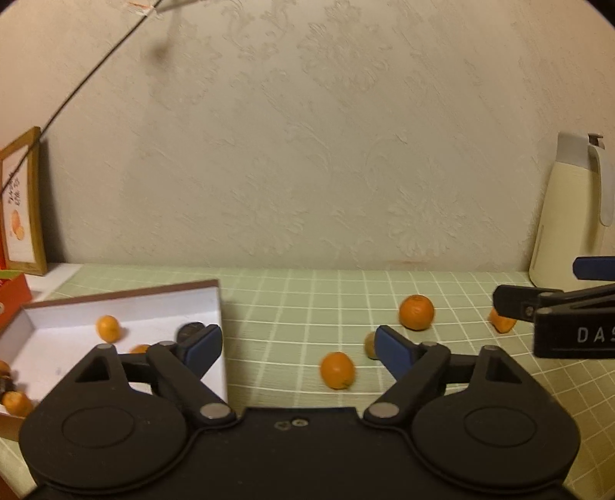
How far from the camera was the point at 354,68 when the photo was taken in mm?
355

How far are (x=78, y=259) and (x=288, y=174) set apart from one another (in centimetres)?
54.1

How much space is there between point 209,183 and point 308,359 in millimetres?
326

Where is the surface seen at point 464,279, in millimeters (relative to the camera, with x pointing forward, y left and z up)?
(414, -264, -30)

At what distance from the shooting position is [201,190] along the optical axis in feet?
1.48

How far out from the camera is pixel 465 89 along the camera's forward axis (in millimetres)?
342

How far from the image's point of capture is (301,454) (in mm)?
48

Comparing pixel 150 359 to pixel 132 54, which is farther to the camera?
pixel 132 54

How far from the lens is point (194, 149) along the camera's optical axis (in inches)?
16.73

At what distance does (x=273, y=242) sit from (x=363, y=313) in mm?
204

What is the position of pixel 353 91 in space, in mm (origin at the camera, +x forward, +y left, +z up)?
(370, -77, 253)

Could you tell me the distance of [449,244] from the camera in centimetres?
44.7

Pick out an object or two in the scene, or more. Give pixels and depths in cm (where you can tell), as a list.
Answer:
- olive-coloured fruit (370, 345)
- white-lined box (127, 308): 31.9 cm
- green grid mat (292, 308): 36.3 cm
- black cable (94, 70)
- bigger orange (416, 312): 29.8 cm
- small orange (337, 370): 23.1 cm

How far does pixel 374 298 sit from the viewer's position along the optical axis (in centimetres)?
37.8

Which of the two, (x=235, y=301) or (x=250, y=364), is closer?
(x=250, y=364)

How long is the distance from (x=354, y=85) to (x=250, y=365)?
39.9 centimetres

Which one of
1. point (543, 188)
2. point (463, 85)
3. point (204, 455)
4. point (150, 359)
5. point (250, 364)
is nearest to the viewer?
point (204, 455)

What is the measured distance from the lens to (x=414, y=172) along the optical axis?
0.41m
